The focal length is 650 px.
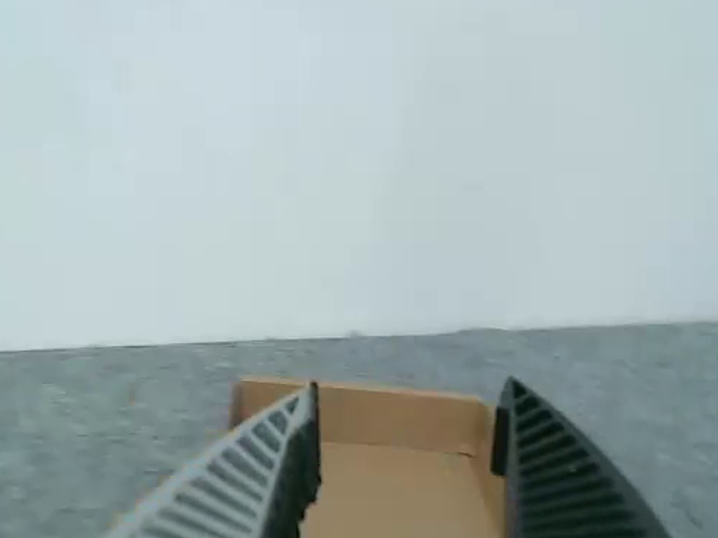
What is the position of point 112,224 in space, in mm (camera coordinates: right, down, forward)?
(-170, -30, 466)

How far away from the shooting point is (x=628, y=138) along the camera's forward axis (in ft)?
1.80

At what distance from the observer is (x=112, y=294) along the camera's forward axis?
48.9 centimetres

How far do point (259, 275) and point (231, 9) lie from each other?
0.626 ft

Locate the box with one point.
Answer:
[393,500]

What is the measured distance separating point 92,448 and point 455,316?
33.4 cm

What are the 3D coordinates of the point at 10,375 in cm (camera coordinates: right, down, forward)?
(-20.7, 6.4, 40.0)

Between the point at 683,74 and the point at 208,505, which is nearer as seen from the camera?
the point at 208,505

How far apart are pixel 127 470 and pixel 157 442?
25 mm

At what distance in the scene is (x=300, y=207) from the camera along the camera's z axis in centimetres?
49.8

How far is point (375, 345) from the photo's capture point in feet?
1.68

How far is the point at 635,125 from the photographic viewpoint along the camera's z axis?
0.55 m

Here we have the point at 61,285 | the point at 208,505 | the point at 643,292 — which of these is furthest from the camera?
the point at 643,292

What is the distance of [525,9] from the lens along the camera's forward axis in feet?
1.56

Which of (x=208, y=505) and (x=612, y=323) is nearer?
(x=208, y=505)

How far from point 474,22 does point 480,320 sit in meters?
0.26

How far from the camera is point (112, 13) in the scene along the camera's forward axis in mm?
405

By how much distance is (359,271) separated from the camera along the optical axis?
21.24 inches
